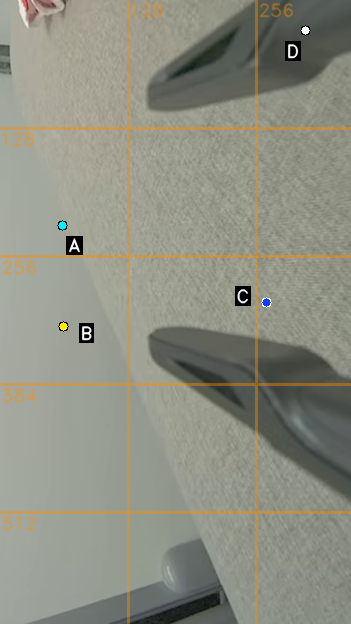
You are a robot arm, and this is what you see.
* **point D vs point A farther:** Point A
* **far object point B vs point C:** Point B
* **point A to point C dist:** 68 centimetres
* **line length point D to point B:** 65 centimetres
